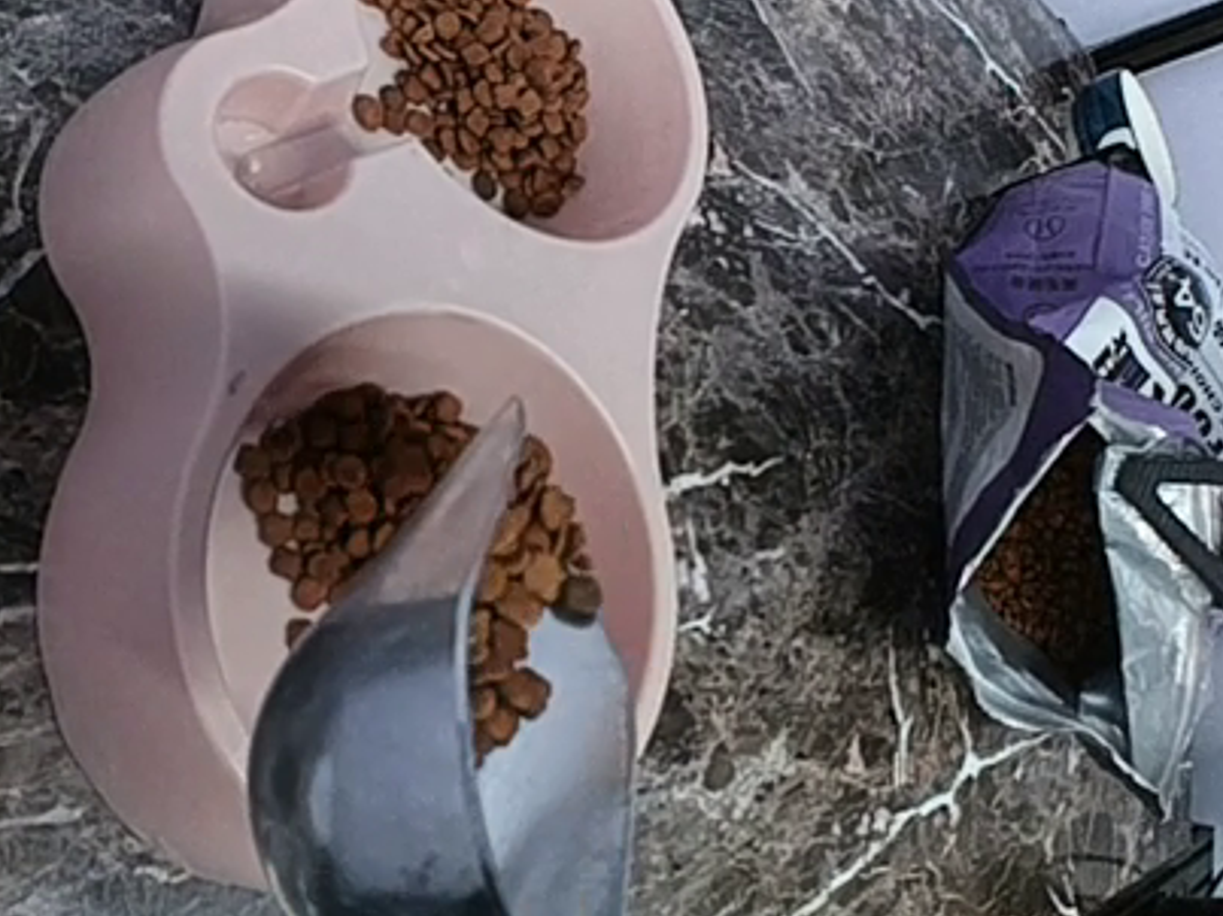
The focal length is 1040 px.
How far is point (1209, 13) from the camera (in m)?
0.781
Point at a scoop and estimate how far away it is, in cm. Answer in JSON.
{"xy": [405, 850], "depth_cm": 9.5}
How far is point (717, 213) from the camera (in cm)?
39.3
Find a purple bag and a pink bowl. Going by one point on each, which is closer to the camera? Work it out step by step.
Purple bag: at (1087, 310), depth ≈ 38.7 cm
Pink bowl: at (259, 256), depth ≈ 20.8 cm
Depths: 20.8 < 38.7
Closer to the camera: pink bowl
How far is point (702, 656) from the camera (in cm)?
34.1
